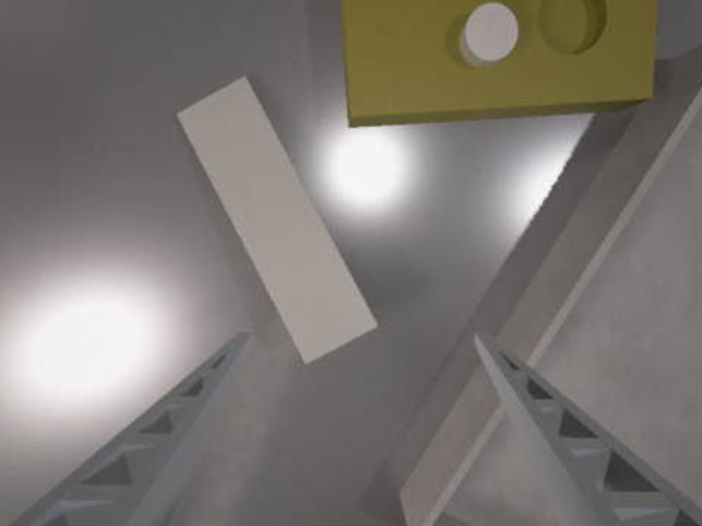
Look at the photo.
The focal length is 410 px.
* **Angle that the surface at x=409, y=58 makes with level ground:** 0°
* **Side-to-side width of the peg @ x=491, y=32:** 3 cm
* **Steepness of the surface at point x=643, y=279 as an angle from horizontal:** 0°
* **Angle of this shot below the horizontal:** 83°
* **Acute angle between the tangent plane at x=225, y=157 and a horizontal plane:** 13°
